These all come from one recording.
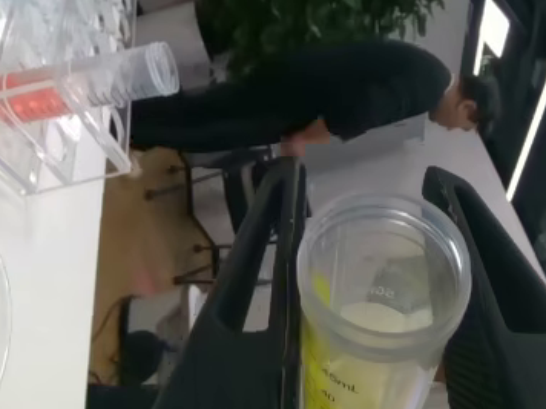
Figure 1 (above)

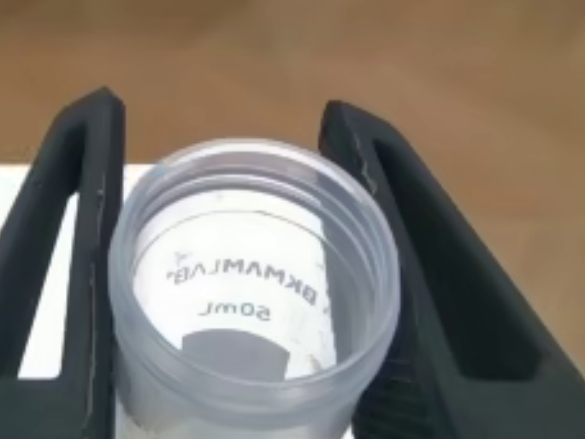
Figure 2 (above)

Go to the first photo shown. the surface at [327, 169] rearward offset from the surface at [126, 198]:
146 centimeters.
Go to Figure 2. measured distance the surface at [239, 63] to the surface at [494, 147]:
46 centimeters.
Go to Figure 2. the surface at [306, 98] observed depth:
146 centimeters.
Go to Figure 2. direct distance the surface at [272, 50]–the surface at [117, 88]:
32 centimeters.
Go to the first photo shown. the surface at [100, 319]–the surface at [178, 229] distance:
121 centimeters.
